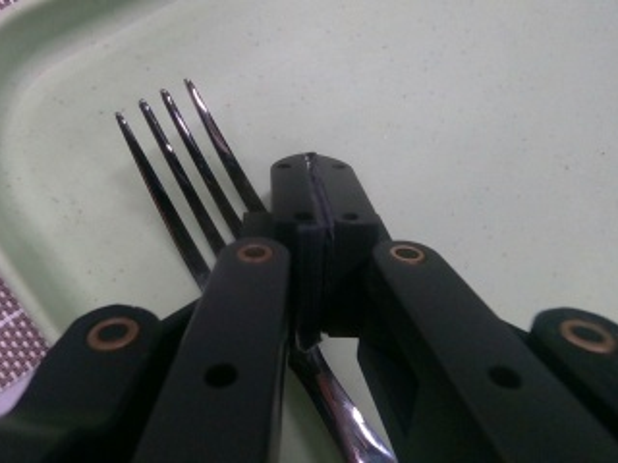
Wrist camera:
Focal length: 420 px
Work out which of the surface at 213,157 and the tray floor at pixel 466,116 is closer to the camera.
The surface at 213,157
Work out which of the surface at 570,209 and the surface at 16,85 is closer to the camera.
The surface at 16,85
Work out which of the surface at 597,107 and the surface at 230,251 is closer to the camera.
The surface at 230,251
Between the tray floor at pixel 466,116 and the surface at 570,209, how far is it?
0.043 m
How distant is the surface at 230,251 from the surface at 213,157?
0.037 m
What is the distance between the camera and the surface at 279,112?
0.110 m
